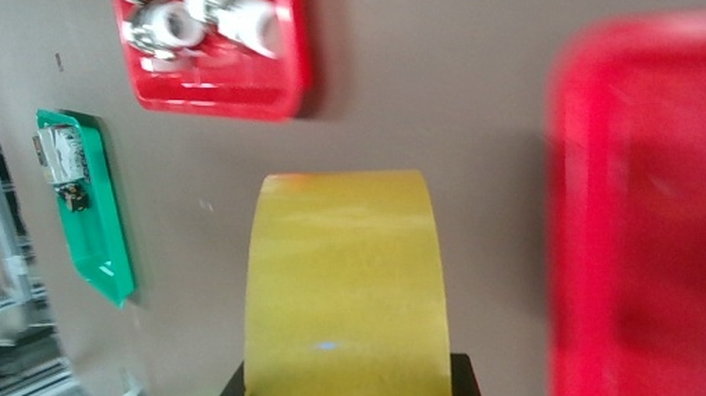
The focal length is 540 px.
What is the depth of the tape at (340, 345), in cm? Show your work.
Actual span: about 4.7 cm
Opposite edges: (247, 348), (448, 342)
Apparent span = sqrt((448 - 247)^2 + (348 - 342)^2) = 201 px
Distance = focal length * actual span / apparent span = 540 * 4.7 / 201 = 12.6 cm
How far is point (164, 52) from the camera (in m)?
0.540
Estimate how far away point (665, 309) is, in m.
0.282
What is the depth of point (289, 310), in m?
0.127
